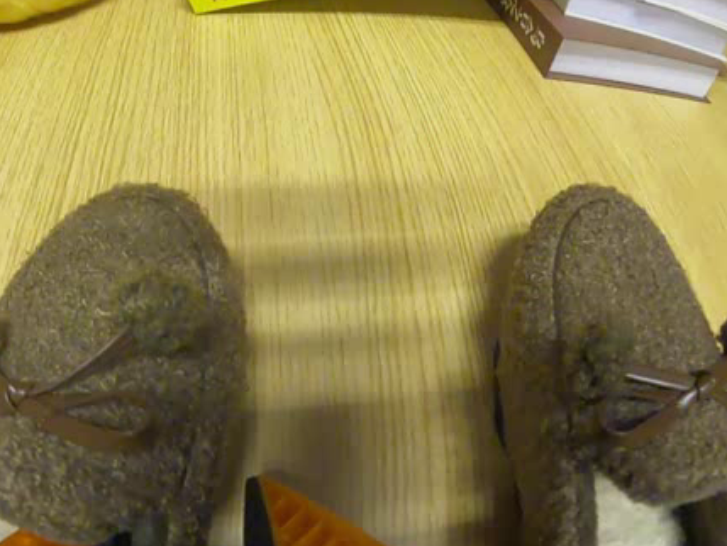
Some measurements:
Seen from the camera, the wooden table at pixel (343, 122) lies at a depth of 27.4 cm.
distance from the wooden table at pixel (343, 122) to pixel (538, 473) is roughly 20.8 cm
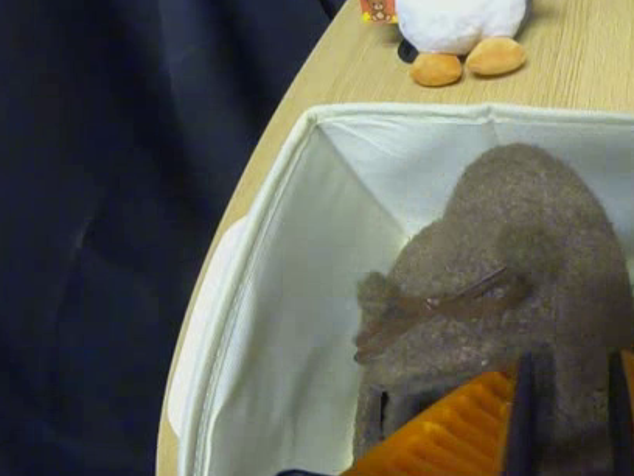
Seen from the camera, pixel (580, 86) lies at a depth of 37.7 cm.
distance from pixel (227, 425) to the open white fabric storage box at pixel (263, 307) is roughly 7.0 cm
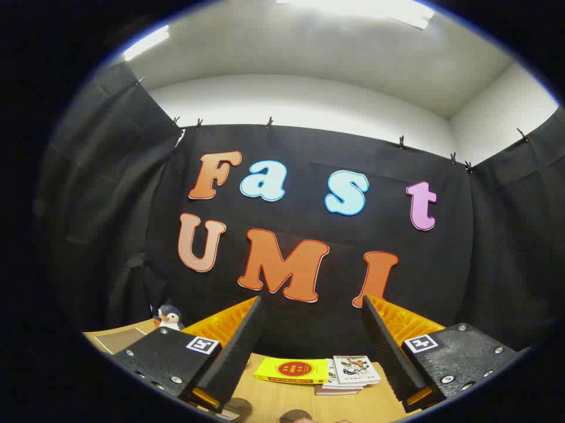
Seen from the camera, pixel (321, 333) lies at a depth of 68.1 cm.
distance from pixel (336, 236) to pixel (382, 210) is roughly 26.2 cm
